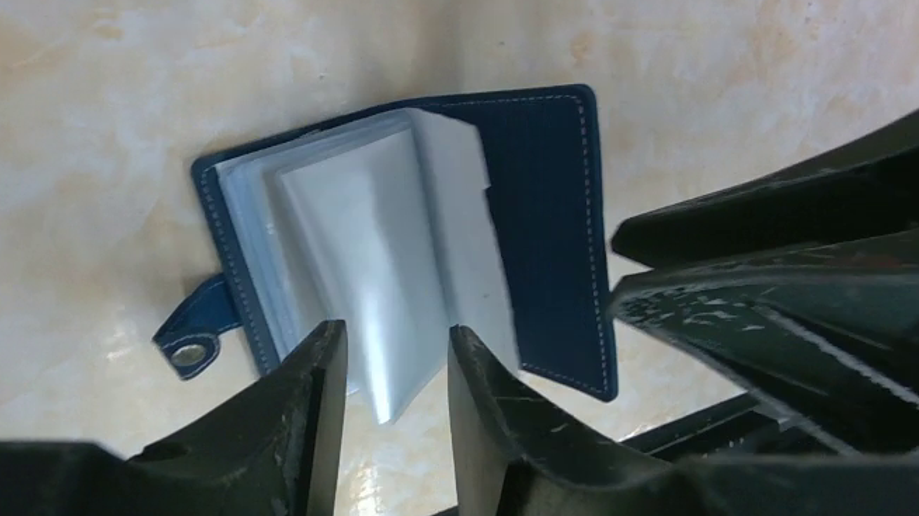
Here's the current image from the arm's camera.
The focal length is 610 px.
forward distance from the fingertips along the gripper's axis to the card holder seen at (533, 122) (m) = 0.07
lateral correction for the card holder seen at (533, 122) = right
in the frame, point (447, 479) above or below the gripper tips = below
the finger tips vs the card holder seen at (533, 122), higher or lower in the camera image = lower
